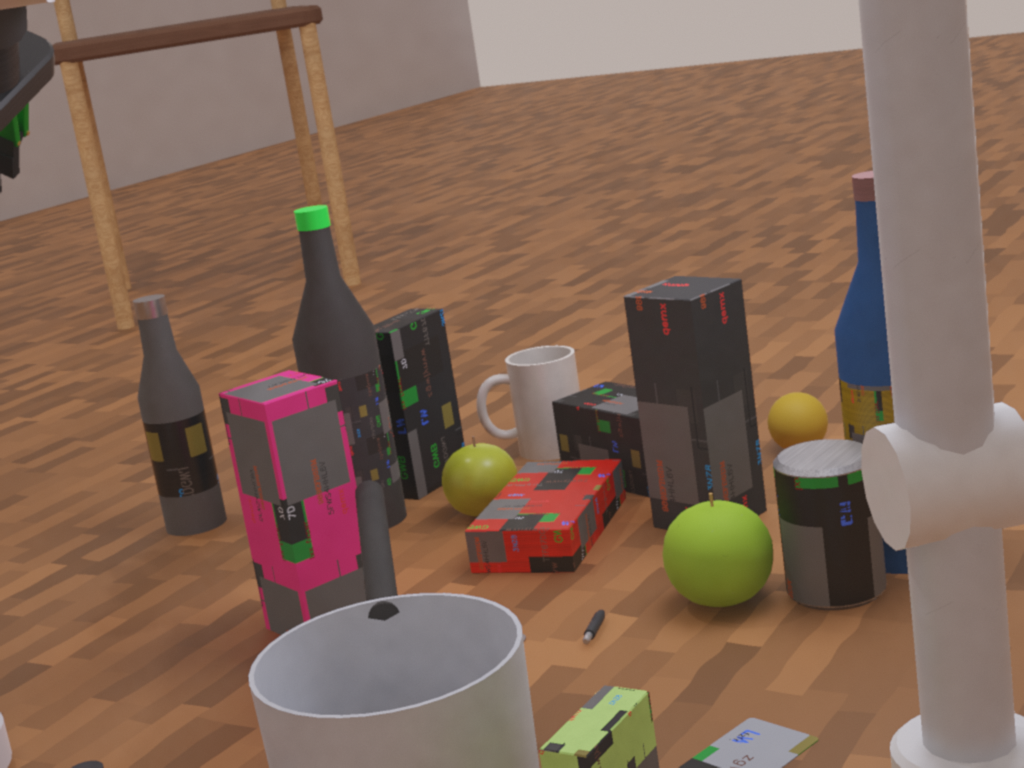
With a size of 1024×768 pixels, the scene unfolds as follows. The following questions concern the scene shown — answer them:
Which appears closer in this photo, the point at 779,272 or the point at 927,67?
the point at 927,67

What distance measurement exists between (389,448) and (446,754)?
1.891 feet

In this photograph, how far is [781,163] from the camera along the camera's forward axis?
3226 millimetres

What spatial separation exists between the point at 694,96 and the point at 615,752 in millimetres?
4071

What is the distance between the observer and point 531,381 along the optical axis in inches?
61.44

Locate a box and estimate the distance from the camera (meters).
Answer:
(546,517), 1.310 meters

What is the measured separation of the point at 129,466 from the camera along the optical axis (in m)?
1.78

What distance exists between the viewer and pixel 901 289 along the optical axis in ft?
2.61

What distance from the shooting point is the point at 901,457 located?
2.644ft

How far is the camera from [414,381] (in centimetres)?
150.9

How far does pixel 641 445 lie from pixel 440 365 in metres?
0.24

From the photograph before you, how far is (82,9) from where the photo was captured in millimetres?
4506

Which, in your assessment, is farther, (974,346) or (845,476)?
(845,476)

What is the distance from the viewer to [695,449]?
129.8cm

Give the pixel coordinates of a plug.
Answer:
[593, 626]

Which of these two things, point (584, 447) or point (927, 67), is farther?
point (584, 447)

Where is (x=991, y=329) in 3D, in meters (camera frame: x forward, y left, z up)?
(1.804, -0.553, 0.063)

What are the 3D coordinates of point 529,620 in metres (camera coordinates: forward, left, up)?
(1.209, -0.014, -0.183)

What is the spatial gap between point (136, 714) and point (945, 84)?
2.412 feet
